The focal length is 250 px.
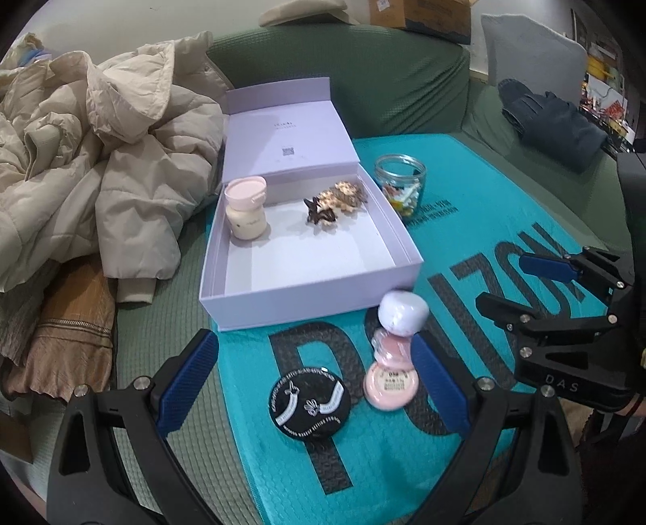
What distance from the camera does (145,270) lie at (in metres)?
0.278

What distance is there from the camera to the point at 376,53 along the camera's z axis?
1.453 feet

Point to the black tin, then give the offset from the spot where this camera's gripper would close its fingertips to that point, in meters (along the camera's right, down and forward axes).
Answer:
(309, 407), offset (-0.004, 0.082, 0.042)

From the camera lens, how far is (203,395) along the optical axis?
0.690 feet

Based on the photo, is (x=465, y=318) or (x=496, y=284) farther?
(x=496, y=284)

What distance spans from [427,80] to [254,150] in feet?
1.815

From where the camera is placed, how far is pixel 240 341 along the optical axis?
9.74 inches

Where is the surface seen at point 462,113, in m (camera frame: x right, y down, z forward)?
(0.502, -0.500, 0.629)

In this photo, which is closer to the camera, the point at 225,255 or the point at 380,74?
the point at 225,255

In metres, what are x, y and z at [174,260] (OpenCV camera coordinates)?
(-0.204, 0.001, 0.318)

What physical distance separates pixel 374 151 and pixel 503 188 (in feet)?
0.988

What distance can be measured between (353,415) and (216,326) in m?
0.175

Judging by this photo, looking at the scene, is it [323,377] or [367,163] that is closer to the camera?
[323,377]

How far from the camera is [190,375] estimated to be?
7.9 cm

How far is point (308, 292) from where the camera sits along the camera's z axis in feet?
0.748

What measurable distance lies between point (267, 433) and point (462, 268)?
0.300 m

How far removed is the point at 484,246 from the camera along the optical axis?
12.24 inches

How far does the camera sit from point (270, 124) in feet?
1.384
